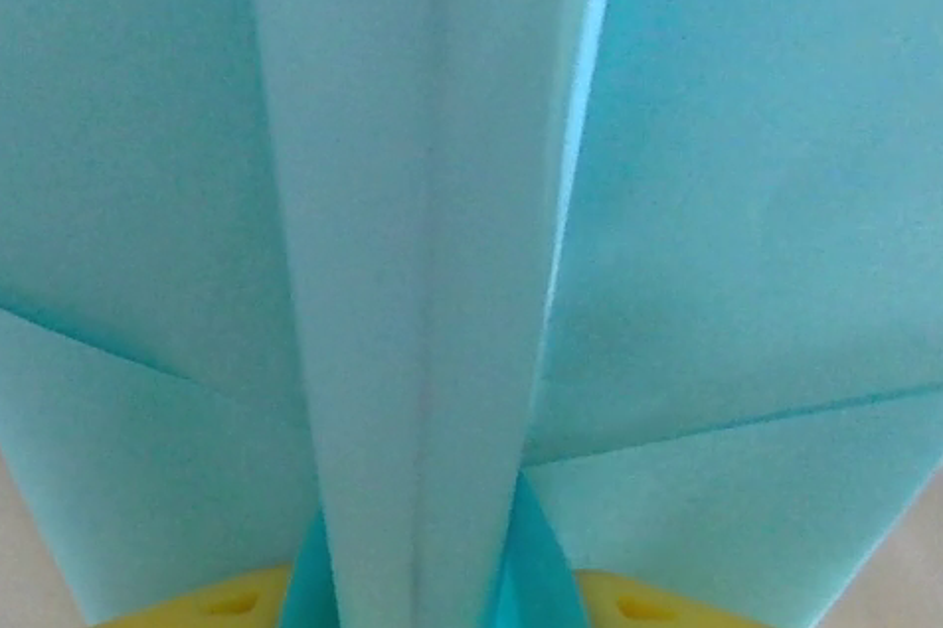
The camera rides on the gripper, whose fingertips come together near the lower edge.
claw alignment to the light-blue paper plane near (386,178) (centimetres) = 0.5 left / 5.0 up
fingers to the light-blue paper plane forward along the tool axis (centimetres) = 0.8
